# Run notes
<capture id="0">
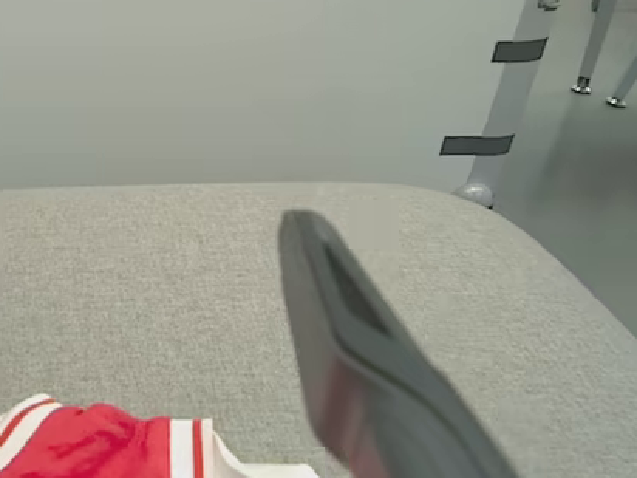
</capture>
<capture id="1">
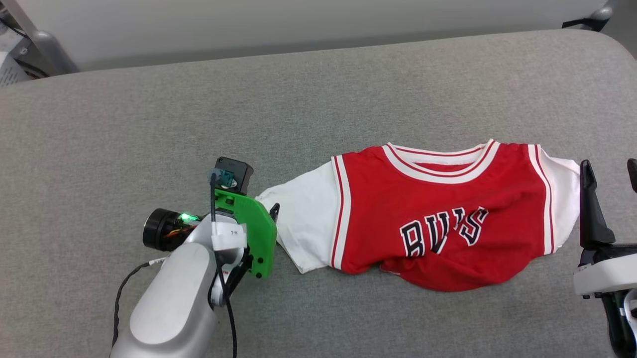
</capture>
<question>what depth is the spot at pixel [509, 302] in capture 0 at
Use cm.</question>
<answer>Roughly 44.1 centimeters</answer>
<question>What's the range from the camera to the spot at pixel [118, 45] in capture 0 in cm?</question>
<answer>Roughly 59.8 centimeters</answer>
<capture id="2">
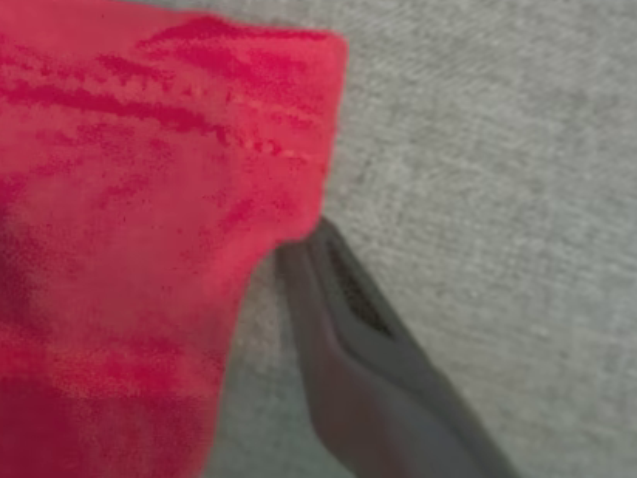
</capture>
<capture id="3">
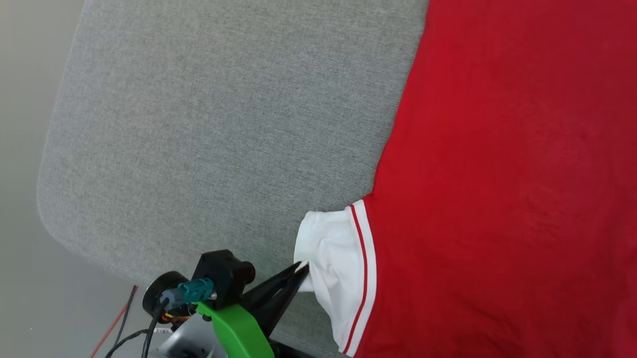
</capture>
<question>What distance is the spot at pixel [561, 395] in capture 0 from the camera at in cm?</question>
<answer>Roughly 38.9 centimeters</answer>
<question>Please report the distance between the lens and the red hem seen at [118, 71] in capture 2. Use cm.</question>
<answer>Roughly 10.0 centimeters</answer>
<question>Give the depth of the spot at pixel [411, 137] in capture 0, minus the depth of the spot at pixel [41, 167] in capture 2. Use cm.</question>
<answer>63.9 centimeters</answer>
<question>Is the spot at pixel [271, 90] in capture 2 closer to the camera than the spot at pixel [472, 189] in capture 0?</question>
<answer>Yep</answer>
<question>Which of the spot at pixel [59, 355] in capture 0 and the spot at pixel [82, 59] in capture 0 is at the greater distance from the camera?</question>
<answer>The spot at pixel [82, 59] in capture 0</answer>
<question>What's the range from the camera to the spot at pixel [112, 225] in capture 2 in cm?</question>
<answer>Roughly 10.0 centimeters</answer>
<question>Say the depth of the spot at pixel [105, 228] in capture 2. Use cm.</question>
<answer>Roughly 10.0 centimeters</answer>
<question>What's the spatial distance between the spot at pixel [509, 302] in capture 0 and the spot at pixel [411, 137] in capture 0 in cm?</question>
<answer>Roughly 32.0 centimeters</answer>
